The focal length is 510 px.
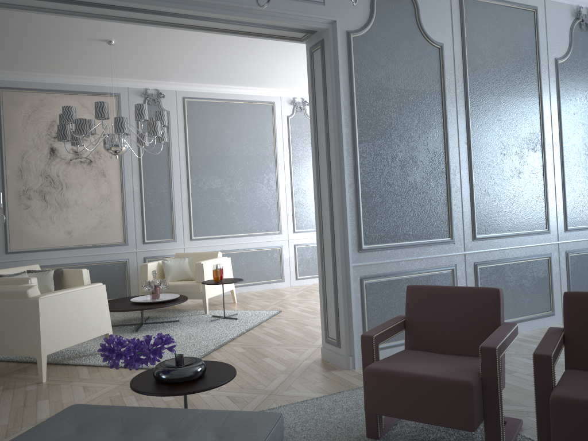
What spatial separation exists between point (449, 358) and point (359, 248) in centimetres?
116

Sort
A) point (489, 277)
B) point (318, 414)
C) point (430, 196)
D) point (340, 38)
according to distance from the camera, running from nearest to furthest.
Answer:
point (318, 414)
point (340, 38)
point (430, 196)
point (489, 277)

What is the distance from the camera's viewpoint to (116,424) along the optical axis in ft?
5.39

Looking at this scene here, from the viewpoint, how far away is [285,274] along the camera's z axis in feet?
23.2

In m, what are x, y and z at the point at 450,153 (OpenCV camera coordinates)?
(1.13, -0.42, 3.67)

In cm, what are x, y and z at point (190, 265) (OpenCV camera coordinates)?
(-121, 62, 596)

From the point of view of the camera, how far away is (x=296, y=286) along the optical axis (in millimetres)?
7123

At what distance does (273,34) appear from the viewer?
10.9 feet

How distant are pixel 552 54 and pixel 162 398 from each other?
12.9 feet

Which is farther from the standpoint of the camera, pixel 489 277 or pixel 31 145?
pixel 31 145

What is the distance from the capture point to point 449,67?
3.70 metres

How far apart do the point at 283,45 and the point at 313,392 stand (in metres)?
3.60

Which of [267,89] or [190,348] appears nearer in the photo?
[190,348]

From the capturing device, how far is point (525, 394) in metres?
2.68

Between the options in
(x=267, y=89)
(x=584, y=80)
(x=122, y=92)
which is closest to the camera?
(x=584, y=80)

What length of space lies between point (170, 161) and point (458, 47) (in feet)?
12.7

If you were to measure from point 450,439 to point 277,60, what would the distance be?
14.8 ft

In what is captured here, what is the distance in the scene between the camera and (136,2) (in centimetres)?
273

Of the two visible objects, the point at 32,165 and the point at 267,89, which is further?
the point at 267,89

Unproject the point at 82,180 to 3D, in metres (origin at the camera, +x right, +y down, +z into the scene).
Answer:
(-2.47, -0.37, 5.96)

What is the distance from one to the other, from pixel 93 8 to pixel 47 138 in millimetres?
3492

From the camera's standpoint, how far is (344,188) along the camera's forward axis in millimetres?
3270

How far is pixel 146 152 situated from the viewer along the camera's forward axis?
6286 millimetres
